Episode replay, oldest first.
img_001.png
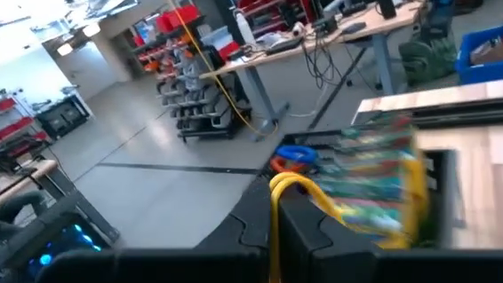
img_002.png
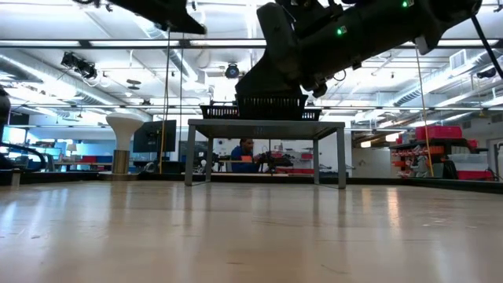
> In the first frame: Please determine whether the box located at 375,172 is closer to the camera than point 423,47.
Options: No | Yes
Yes
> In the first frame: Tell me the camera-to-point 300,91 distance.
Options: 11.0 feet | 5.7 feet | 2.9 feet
11.0 feet
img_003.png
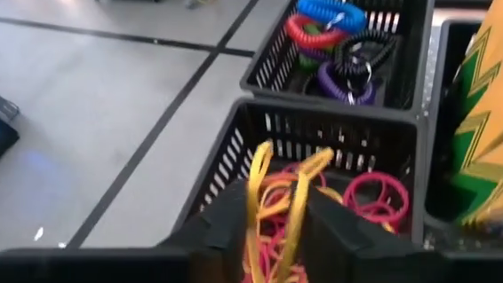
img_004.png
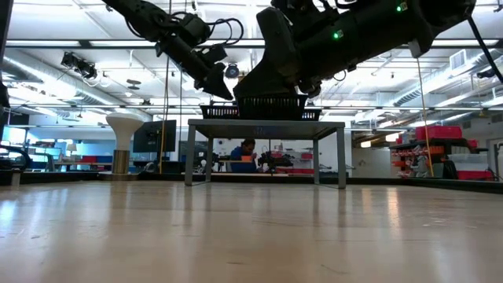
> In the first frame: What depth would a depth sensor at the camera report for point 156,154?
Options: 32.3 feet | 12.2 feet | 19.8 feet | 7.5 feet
12.2 feet
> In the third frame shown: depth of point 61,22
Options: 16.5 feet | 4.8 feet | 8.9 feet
8.9 feet
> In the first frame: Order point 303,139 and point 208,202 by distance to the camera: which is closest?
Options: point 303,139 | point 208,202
point 303,139
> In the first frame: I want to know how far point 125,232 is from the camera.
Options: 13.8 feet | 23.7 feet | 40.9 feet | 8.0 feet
8.0 feet
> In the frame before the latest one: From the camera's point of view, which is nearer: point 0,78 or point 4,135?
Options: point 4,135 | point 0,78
point 4,135
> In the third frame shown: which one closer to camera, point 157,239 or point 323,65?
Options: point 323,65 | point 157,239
point 323,65
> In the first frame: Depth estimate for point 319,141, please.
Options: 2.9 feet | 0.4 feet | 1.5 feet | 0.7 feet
1.5 feet
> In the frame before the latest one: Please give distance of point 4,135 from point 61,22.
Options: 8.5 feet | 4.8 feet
4.8 feet
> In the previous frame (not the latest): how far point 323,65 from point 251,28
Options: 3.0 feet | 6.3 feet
6.3 feet
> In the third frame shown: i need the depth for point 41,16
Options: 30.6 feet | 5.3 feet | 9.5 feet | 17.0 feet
9.5 feet
